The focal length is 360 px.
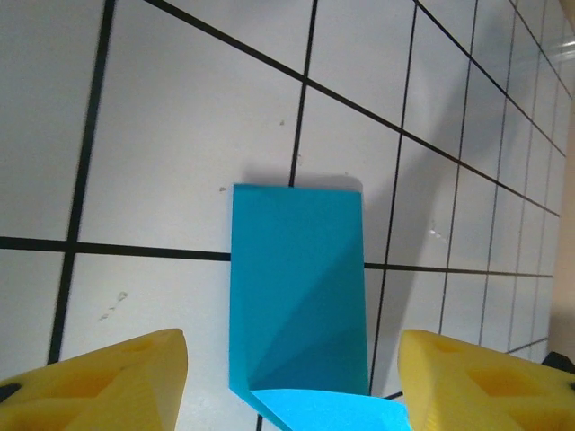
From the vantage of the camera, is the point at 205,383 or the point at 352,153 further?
the point at 352,153

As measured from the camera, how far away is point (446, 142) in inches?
12.09

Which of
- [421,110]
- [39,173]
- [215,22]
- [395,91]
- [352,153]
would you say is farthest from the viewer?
[421,110]

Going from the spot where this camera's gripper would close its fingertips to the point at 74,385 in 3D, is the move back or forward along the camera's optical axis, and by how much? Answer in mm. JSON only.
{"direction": "back", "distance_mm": 24}

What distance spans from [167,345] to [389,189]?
8.16 inches

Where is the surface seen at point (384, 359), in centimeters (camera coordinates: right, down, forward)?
(7.4, 10.6, 26.3)

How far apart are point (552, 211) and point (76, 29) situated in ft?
2.169

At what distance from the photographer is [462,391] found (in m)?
0.063

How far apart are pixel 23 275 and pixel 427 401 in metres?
0.127

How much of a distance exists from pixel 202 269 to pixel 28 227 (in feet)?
0.224

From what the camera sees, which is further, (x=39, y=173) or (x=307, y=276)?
(x=307, y=276)

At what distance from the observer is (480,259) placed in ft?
1.219

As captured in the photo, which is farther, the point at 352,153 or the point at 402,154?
the point at 402,154

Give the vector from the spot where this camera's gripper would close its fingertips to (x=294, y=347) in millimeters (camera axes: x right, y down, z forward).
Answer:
(3, 35, 97)

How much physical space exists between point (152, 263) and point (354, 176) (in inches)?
5.35

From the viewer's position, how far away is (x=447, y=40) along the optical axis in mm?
299

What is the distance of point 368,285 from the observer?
245mm

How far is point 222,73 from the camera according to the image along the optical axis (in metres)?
0.162

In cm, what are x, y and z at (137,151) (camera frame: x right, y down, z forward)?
(-5.9, -2.6, 14.0)

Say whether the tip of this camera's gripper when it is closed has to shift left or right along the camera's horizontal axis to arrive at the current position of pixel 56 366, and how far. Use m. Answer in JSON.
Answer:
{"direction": "left", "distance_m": 0.047}

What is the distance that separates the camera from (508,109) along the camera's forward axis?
402mm

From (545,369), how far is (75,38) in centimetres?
16.5

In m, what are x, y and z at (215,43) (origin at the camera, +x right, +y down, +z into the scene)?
(-0.032, -0.078, 0.159)

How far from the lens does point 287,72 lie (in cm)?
18.7

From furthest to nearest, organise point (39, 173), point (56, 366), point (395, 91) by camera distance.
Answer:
point (395, 91) > point (39, 173) > point (56, 366)

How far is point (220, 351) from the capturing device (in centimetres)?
17.0

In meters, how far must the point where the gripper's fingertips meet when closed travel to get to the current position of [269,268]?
0.085
